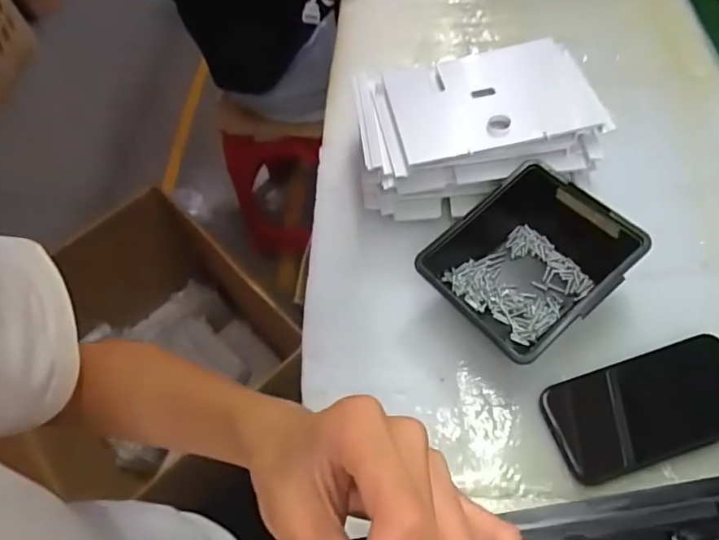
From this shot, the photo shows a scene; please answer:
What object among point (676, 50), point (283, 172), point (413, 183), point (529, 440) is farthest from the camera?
point (283, 172)

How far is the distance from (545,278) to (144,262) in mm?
1086

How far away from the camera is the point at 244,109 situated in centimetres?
107.3

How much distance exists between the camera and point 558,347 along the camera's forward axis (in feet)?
1.356

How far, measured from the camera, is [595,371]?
15.68 inches

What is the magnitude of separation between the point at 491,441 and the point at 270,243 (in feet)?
4.094

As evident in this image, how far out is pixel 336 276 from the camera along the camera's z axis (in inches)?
19.49

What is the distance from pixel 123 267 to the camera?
1314mm

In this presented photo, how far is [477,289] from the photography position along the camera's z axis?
0.449 meters

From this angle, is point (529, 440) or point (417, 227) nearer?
point (529, 440)

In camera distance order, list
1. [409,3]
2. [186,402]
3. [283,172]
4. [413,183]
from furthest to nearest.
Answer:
1. [283,172]
2. [409,3]
3. [413,183]
4. [186,402]

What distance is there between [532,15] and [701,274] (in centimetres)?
39.9

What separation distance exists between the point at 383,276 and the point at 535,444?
18.9 centimetres

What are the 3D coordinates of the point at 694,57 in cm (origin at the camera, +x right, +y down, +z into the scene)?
(37.2, -23.6, 58.1)

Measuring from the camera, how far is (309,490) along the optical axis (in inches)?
7.98

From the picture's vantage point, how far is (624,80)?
584 millimetres

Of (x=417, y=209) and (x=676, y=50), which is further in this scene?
(x=676, y=50)

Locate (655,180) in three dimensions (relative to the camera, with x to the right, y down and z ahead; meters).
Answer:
(0.280, -0.084, 0.496)

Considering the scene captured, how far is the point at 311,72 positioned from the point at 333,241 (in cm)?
60.8

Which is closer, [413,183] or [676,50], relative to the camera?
[413,183]

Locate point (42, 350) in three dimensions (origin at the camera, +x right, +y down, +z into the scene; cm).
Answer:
(-19.6, 5.0, 34.7)

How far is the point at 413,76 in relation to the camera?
50.9 cm

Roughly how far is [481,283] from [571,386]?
0.109 meters
